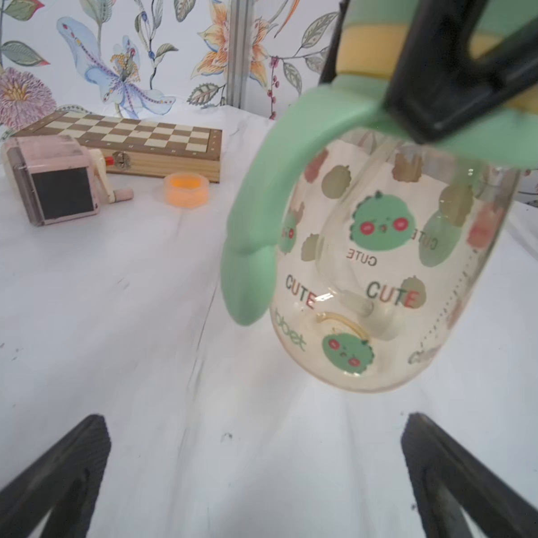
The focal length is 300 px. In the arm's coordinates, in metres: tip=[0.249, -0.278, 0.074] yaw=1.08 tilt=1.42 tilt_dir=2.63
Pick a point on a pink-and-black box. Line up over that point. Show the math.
Pink-and-black box: at (51, 187)
Spot straight below the gripper: (239, 516)
Gap right in the image: about -0.177 m
Gap up in the image: about 0.197 m
Image right, in the arm's axes = (cos(yaw), sin(yaw)) = (cos(1.08), sin(1.08)) = (0.471, 0.882)
Image up, in the arm's axes = (-sin(yaw), cos(yaw)) = (-0.882, 0.471)
Move = gap right * image right + gap up * image up = -0.177 * (0.471, 0.882) + 0.197 * (-0.882, 0.471) = (-0.257, -0.063) m
Goal = tip + move = (0.249, -0.278) + (-0.257, -0.063) = (-0.008, -0.341) m
Length of the move = sqrt((-0.257)^2 + (-0.063)^2) = 0.265 m
Lined up before moving (within 0.02 m)? 0.265 >= 0.02, so no
